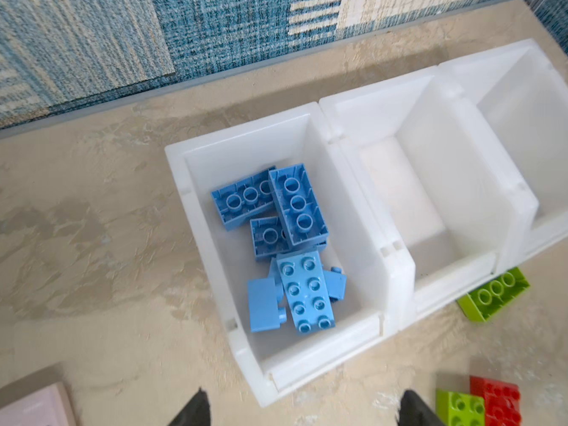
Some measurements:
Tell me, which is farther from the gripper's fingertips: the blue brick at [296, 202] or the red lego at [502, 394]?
red lego
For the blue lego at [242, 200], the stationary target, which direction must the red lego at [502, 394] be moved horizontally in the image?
left
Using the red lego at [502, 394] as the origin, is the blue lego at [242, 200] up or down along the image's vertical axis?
up
